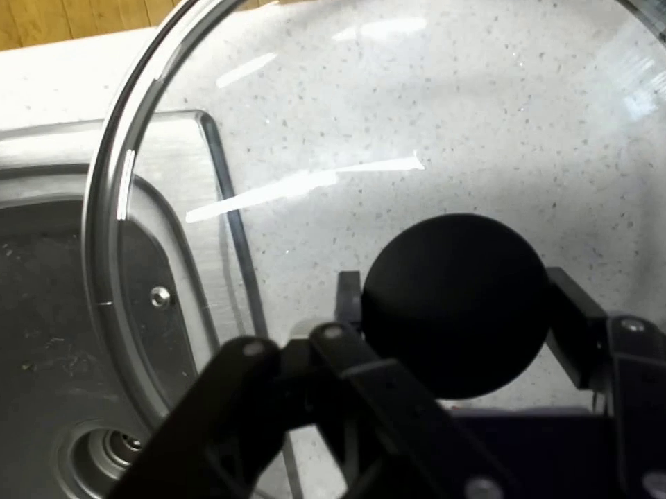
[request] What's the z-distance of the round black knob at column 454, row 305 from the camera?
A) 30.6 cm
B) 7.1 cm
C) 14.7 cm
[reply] C
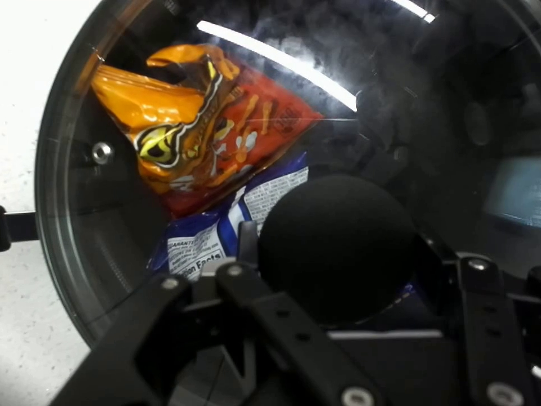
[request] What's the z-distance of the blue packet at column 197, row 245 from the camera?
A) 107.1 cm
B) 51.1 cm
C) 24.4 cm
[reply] C
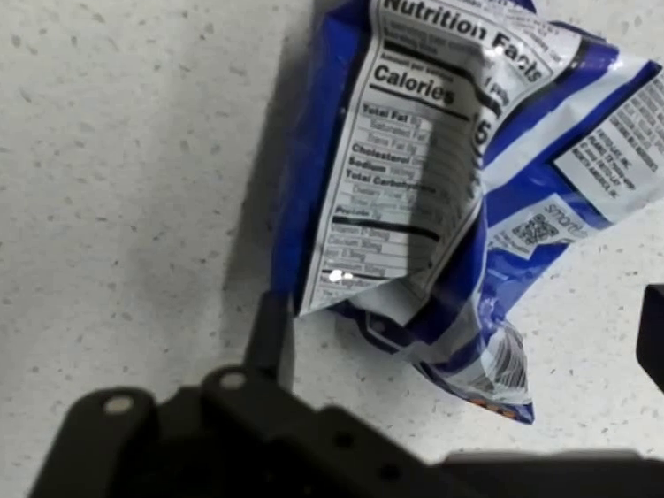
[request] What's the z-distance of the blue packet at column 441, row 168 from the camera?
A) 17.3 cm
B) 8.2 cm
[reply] A
